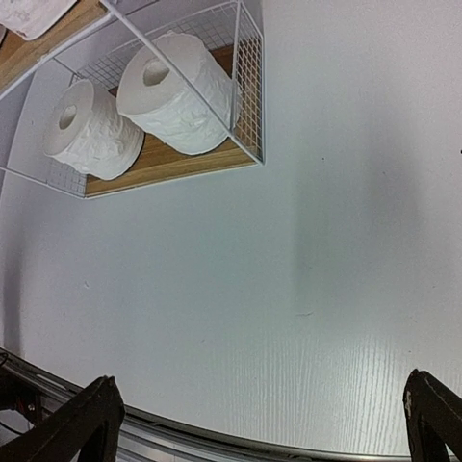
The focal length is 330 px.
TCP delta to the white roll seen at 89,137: Left 20 cm / up 4 cm / forward 30 cm
